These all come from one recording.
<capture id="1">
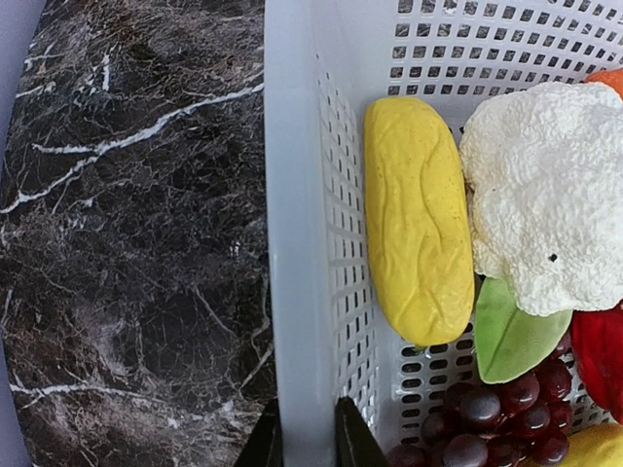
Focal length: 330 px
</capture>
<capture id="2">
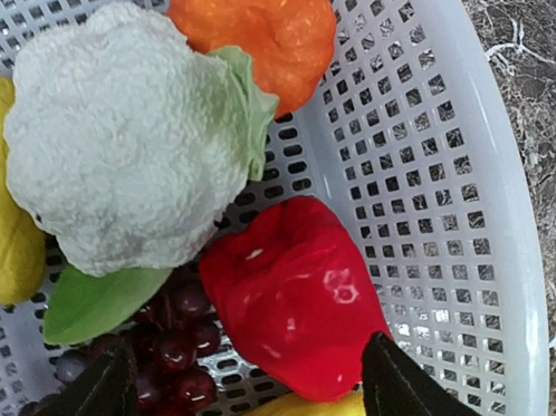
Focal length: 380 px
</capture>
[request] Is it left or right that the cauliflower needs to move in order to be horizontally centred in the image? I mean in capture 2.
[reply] Right
